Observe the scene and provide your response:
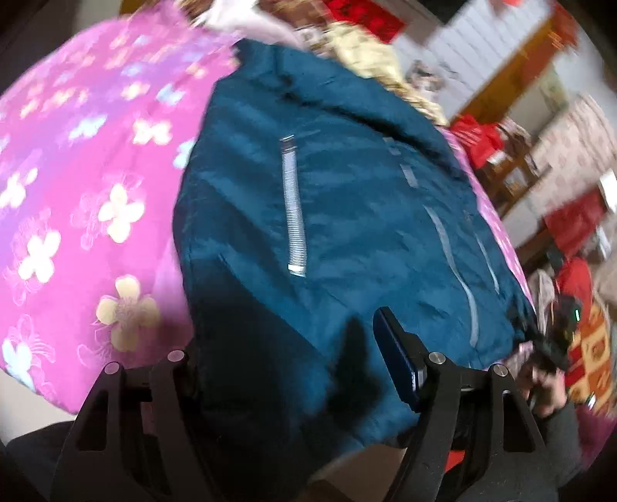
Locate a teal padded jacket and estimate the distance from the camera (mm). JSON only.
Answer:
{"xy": [347, 216], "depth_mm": 189}

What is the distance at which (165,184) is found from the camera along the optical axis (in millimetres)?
154

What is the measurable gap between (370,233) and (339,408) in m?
0.132

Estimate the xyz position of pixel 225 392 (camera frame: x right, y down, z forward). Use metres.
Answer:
(-0.029, 0.050, 0.072)

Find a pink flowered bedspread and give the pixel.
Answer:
(77, 200)

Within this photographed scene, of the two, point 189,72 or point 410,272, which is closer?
point 410,272

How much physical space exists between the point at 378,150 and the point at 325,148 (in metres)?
0.096

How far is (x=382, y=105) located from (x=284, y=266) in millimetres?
330

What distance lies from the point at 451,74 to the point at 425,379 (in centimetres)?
164.3

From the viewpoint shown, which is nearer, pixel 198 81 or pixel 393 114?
pixel 198 81

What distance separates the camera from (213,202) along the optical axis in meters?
0.122

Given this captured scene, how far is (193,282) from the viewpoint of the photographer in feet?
0.304

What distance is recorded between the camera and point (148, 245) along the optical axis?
0.127m

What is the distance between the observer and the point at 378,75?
2.679 feet

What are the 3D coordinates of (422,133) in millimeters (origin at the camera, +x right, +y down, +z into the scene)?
(215, -218, 360)

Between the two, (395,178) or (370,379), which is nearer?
(370,379)

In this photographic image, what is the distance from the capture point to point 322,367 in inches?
4.51

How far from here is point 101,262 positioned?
0.107m

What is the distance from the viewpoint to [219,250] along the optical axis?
0.342 feet
